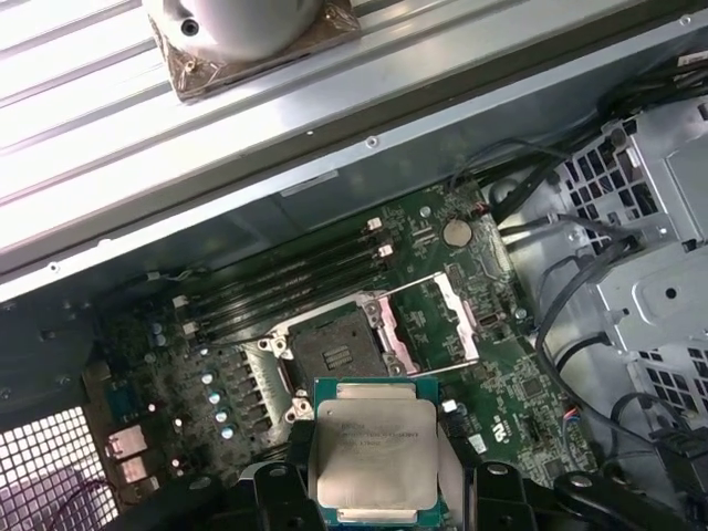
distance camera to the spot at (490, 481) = 0.11 meters.
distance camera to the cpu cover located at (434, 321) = 0.32 meters.
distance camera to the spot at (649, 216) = 0.25 meters.
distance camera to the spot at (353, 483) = 0.15 meters.
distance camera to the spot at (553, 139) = 0.33 meters.
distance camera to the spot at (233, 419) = 0.31 meters.
